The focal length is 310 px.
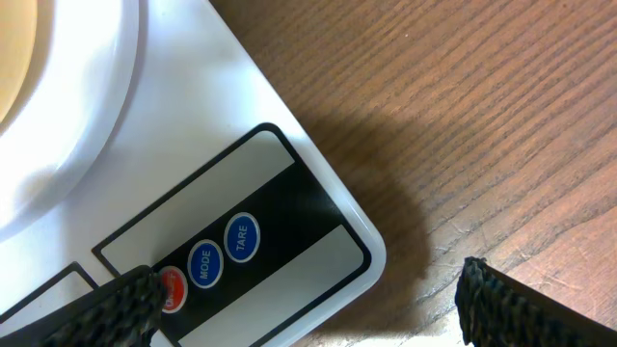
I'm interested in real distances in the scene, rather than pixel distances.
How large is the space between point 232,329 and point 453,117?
0.342ft

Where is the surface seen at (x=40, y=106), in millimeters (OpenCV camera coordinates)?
(-68, -17, 78)

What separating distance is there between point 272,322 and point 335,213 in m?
0.040

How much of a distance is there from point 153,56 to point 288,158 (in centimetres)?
5.0

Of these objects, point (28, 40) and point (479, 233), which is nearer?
point (28, 40)

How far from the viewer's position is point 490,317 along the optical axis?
80 mm

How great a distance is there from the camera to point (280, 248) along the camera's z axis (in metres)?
0.096

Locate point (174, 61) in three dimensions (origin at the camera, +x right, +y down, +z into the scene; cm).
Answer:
(-4.0, -3.3, 9.2)

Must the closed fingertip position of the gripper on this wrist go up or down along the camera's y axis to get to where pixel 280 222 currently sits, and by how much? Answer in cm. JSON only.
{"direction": "up", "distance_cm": 1.9}

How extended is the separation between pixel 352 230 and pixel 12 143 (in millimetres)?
94

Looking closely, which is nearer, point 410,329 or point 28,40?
point 28,40

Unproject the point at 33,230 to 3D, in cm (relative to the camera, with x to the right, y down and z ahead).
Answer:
(-8.3, 1.7, 9.3)

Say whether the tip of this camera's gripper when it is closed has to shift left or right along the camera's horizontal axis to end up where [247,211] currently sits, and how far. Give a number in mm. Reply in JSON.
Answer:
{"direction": "left", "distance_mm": 18}

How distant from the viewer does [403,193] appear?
0.113 metres

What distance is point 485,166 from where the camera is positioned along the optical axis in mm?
113

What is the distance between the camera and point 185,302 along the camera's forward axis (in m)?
0.096

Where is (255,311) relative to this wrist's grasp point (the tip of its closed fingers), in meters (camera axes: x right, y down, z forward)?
(-0.016, 0.010, 0.002)

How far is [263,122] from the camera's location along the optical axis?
9.3 cm

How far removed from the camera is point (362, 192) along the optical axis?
0.113 meters

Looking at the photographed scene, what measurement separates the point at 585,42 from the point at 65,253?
18.9cm

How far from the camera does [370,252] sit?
0.098 metres

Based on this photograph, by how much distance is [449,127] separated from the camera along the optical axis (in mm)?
113

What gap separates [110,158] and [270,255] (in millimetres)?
56

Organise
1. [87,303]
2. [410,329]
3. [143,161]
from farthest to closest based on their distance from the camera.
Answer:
[410,329]
[143,161]
[87,303]

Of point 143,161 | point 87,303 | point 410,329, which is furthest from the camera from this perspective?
point 410,329

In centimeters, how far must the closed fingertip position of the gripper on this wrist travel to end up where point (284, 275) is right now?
0.8

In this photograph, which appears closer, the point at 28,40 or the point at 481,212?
the point at 28,40
